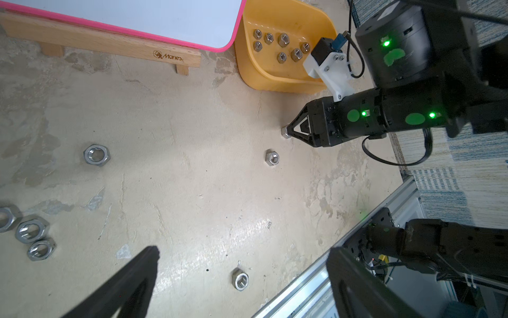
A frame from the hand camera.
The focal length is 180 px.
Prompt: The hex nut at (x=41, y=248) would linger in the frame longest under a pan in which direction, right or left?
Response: left

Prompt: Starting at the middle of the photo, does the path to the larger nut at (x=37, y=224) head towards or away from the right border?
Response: away from

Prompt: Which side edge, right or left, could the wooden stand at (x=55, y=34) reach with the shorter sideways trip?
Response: left

